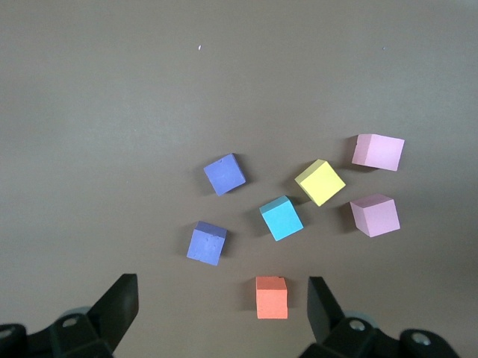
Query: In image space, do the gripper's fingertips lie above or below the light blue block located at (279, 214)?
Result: below
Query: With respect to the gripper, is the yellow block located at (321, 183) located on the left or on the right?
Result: right
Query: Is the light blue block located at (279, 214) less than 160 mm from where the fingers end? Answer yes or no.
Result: no
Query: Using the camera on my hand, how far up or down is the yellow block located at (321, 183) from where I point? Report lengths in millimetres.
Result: up 27 mm
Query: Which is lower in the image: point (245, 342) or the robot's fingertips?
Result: point (245, 342)
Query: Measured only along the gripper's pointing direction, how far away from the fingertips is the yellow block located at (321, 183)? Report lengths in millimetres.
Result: 381 mm
